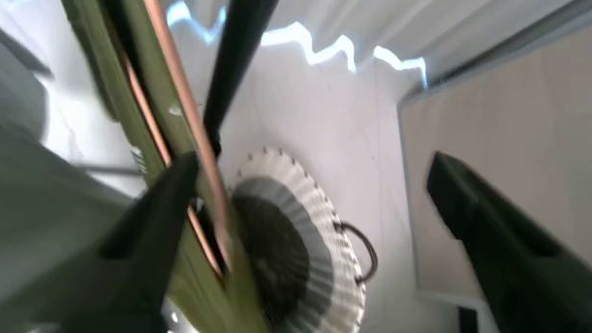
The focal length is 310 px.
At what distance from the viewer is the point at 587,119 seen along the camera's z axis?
2.700 ft

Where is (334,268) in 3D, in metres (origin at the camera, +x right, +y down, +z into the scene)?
(0.102, 0.270, 0.826)

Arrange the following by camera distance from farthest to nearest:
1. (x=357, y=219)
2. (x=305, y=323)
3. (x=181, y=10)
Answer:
(x=357, y=219) > (x=181, y=10) > (x=305, y=323)

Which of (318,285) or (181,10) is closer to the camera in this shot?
(318,285)

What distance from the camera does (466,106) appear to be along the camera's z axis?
1137 millimetres

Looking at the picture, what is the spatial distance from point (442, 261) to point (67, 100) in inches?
55.34

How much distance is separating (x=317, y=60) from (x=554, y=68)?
2.562 ft

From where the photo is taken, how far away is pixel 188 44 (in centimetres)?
111.8

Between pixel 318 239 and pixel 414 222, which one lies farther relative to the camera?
pixel 414 222

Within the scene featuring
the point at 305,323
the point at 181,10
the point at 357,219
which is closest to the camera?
the point at 305,323

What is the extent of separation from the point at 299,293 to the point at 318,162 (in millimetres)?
499

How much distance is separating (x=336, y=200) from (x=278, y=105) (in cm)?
43.4

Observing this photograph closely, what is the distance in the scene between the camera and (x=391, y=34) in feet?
3.77

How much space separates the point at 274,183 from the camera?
0.85 metres

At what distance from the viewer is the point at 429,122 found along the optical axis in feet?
4.18

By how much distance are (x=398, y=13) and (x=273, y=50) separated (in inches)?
18.53

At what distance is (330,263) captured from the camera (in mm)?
845

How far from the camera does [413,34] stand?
121.4cm

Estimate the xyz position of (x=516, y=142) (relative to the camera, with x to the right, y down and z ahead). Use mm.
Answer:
(685, -74, 975)

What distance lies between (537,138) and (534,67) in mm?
219

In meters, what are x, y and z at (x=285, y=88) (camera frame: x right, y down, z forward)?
(-0.043, -0.305, 1.229)

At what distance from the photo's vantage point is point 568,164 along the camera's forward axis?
2.802ft

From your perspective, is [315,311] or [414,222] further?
[414,222]
